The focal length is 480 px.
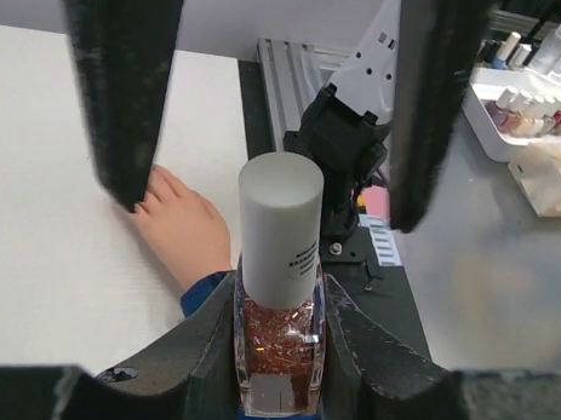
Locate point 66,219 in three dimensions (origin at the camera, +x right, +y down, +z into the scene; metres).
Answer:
(-0.212, 0.010, 0.470)

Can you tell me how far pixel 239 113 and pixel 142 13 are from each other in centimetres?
56.4

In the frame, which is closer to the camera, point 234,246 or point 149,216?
point 149,216

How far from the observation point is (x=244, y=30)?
734mm

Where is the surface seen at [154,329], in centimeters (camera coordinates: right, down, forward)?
(-11.3, 10.8, 42.5)

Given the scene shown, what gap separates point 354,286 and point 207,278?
0.553ft

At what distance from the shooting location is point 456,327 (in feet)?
1.65

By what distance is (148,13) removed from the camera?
78 mm

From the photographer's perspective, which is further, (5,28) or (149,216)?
(5,28)

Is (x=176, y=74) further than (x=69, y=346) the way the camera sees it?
Yes

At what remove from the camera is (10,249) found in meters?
0.44

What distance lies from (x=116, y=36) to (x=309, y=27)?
72.1cm

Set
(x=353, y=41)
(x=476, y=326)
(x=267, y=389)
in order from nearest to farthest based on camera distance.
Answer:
1. (x=267, y=389)
2. (x=476, y=326)
3. (x=353, y=41)

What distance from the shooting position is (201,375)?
2.92 inches

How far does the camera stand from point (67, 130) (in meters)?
0.54

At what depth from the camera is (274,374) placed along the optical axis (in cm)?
10.8

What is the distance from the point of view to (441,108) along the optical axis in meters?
0.07

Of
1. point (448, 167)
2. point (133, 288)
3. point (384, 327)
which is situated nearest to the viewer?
point (133, 288)

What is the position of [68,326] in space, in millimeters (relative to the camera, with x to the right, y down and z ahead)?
(-183, 101, 407)

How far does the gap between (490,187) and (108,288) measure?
0.52 meters

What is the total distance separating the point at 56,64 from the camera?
1.969 ft

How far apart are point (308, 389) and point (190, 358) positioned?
0.131 feet

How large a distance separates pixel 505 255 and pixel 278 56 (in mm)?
432
